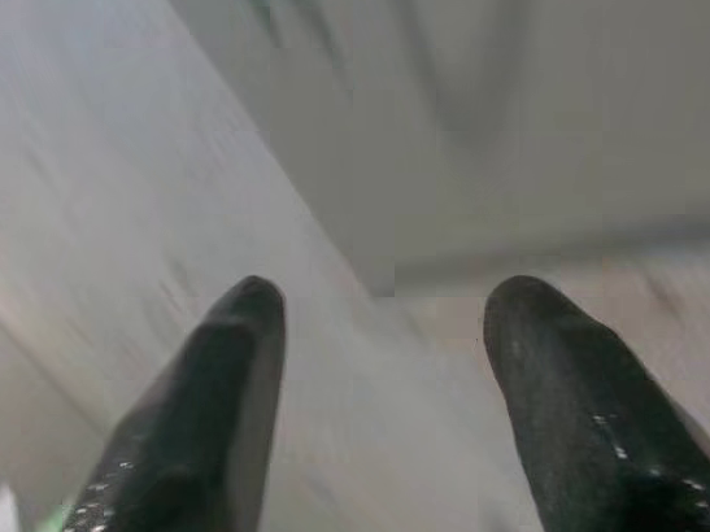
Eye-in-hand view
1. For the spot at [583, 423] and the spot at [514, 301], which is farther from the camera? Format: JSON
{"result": "spot at [514, 301]"}
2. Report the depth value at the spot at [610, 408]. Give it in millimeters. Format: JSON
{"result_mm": 64}
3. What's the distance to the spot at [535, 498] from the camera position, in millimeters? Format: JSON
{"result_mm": 83}
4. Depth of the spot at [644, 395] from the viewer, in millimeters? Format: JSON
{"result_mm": 67}
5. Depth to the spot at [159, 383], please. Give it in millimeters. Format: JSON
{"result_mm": 68}
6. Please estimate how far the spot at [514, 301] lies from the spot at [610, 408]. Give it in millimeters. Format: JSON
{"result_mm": 31}
